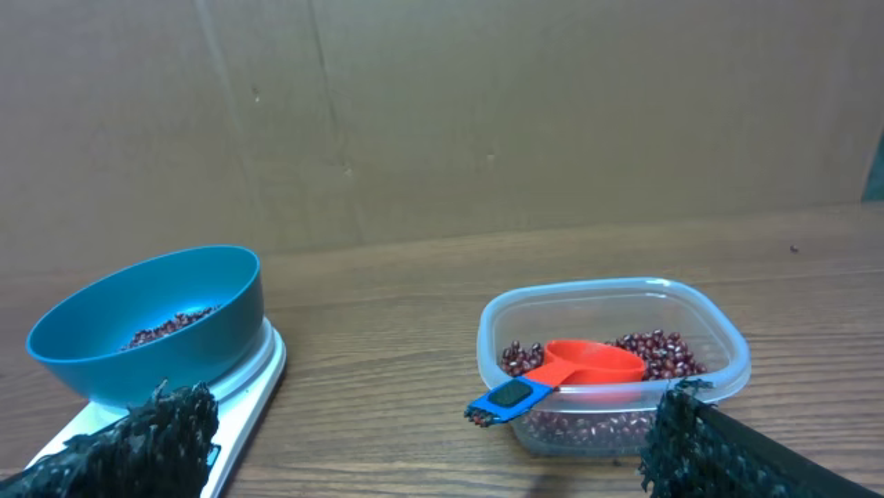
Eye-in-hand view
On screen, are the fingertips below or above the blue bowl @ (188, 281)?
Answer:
below
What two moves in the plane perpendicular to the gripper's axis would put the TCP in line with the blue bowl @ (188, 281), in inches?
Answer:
left by 9.7 in; down by 5.6 in
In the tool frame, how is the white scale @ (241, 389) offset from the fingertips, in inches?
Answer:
left by 6.3 in; down by 7.2 in; forward by 8.1 in
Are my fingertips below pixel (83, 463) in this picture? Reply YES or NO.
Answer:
NO
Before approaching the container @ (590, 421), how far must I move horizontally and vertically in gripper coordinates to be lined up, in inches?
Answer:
right by 3.5 in; down by 5.1 in
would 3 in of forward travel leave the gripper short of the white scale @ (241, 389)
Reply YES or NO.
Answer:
YES
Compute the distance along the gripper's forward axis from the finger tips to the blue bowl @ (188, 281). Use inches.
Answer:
12.2 in
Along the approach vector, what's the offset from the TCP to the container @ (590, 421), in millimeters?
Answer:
125 mm
